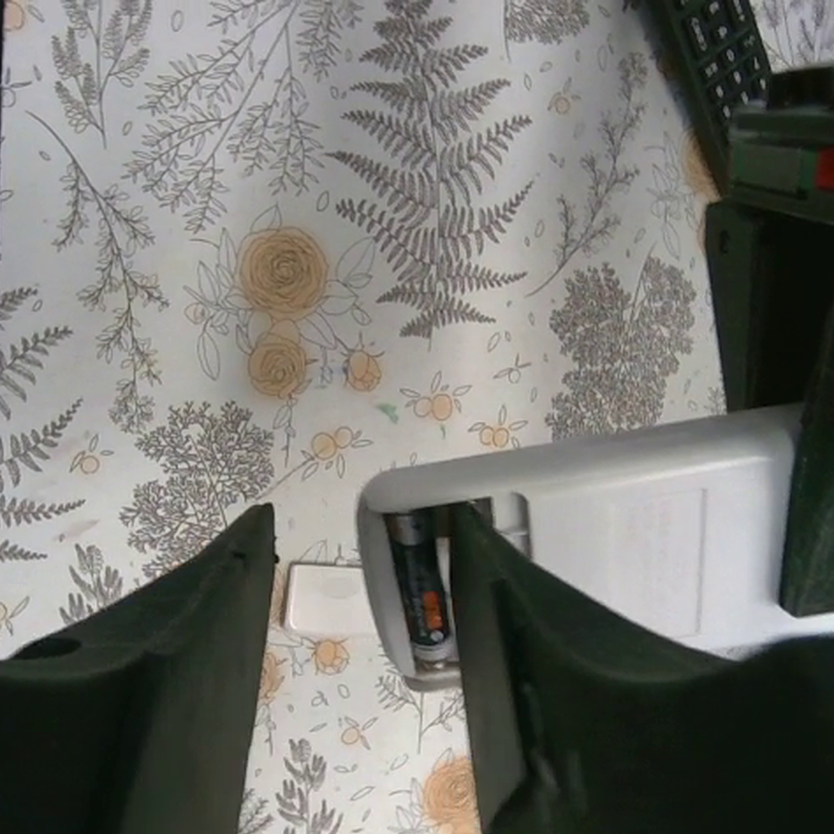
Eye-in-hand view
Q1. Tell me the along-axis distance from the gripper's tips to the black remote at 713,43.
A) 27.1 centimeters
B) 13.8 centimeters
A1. A

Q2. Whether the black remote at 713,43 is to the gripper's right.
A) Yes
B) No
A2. A

